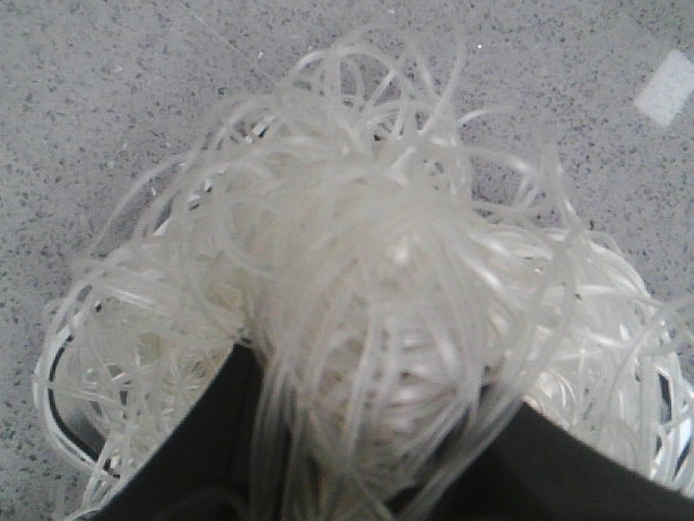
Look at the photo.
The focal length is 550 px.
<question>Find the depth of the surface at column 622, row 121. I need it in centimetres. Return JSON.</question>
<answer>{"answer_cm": 25}</answer>
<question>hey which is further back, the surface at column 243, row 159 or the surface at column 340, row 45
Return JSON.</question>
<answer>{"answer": "surface at column 340, row 45"}</answer>
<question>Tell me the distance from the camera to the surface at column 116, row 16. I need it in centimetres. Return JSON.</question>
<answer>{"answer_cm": 23}</answer>
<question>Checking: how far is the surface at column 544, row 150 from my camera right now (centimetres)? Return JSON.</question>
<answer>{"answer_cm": 24}</answer>
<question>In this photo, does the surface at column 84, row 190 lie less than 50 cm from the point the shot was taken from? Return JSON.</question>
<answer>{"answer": true}</answer>
